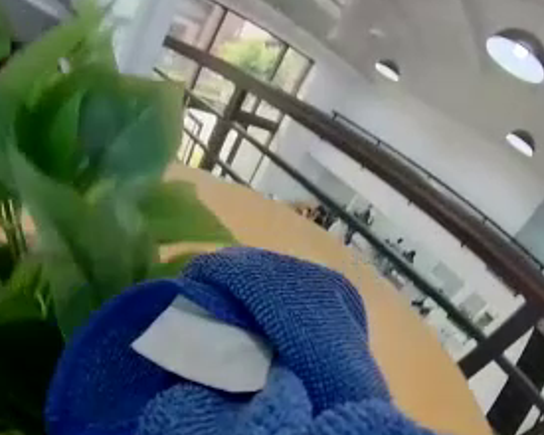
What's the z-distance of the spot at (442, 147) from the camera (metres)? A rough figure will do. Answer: 5.63 m from the camera.
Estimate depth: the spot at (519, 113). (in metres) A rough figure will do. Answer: 4.55 m.
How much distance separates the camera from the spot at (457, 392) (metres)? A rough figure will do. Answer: The depth is 0.43 m.
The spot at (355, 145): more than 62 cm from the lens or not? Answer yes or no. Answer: yes
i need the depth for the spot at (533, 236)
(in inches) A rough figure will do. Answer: It's roughly 182 in from the lens.
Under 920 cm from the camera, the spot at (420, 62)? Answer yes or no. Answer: yes
